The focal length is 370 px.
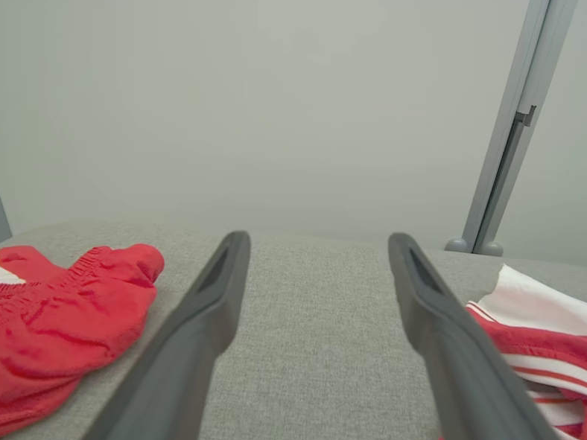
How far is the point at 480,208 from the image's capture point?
0.657 m

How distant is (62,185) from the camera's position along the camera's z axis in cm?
77.7

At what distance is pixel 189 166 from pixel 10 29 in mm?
378

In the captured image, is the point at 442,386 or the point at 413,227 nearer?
the point at 442,386

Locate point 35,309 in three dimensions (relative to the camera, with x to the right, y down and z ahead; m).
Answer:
(-0.157, 0.055, 0.234)

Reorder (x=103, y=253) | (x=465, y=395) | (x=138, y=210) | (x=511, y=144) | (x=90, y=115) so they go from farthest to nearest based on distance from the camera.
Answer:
(x=138, y=210) → (x=90, y=115) → (x=511, y=144) → (x=103, y=253) → (x=465, y=395)

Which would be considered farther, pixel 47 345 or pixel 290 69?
pixel 290 69

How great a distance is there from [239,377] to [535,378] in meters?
0.186

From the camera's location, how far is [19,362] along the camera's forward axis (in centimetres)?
19.9

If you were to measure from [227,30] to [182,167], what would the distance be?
0.259m

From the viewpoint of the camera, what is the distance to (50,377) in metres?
0.205

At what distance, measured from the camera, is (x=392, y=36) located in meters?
0.562

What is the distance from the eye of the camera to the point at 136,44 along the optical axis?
632 mm

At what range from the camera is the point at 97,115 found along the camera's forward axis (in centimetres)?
70.0

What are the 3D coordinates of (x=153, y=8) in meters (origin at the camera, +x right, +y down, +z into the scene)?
(-0.226, -0.341, 0.603)

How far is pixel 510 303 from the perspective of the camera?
0.283 metres

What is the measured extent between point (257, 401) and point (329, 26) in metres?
0.549

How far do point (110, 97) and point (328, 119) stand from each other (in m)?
0.393

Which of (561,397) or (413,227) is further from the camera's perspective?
(413,227)

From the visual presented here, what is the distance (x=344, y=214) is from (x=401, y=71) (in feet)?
0.894

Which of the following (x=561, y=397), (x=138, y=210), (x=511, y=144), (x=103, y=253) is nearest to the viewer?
(x=561, y=397)

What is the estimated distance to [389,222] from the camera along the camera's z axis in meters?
0.694

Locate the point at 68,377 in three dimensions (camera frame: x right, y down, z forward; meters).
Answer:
(-0.125, 0.088, 0.211)
